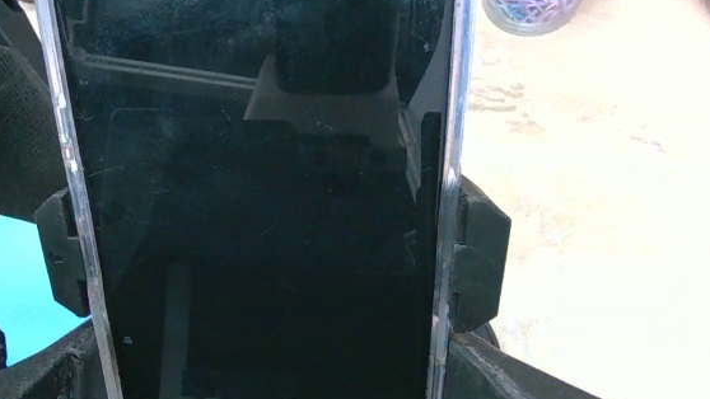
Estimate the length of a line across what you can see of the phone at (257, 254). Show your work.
Actual size: about 7.3 cm
Opposite edges: (83, 254), (452, 254)
Size in pixels = 452 - 83 = 369 px
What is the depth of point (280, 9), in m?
0.09
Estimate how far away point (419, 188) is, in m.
0.10
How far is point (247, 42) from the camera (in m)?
0.10
